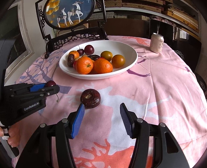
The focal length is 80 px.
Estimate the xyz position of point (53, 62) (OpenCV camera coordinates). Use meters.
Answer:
(-0.229, -0.100, 0.313)

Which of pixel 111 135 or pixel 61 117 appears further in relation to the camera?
pixel 61 117

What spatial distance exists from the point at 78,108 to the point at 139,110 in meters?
0.108

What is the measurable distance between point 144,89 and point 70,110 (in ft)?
0.553

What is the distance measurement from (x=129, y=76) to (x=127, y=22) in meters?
0.992

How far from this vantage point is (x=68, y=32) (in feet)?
3.416

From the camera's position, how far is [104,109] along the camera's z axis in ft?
0.483

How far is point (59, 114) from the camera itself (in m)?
0.143

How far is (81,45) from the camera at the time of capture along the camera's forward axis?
0.318 m

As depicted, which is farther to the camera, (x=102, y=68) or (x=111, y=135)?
(x=102, y=68)

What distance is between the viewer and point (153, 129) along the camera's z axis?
64 millimetres

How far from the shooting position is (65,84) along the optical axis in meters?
0.202

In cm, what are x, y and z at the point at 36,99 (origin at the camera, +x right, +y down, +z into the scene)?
(-8.3, 2.0, 7.5)

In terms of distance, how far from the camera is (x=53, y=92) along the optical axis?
14.0 centimetres

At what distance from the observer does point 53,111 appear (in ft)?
0.486

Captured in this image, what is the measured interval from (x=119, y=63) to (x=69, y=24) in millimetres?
395

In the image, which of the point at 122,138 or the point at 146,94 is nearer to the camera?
the point at 122,138
